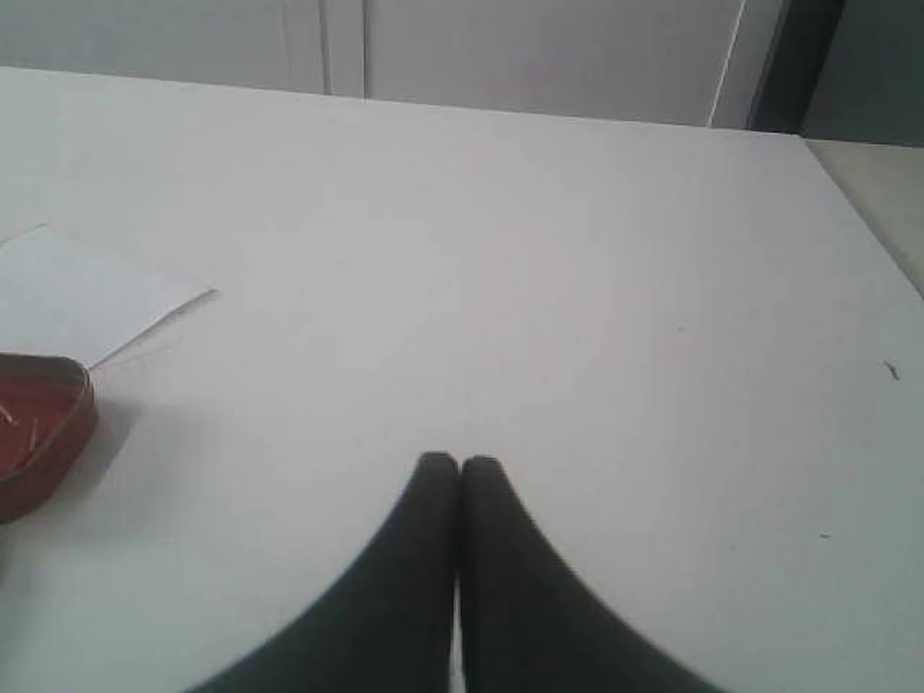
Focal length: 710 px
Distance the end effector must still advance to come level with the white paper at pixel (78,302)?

314mm

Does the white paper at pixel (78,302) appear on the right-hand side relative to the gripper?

no

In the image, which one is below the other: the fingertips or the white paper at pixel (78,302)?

the fingertips

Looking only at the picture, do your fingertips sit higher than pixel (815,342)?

no

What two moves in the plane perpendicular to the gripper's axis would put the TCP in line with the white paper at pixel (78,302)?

left by 229mm; down by 75mm

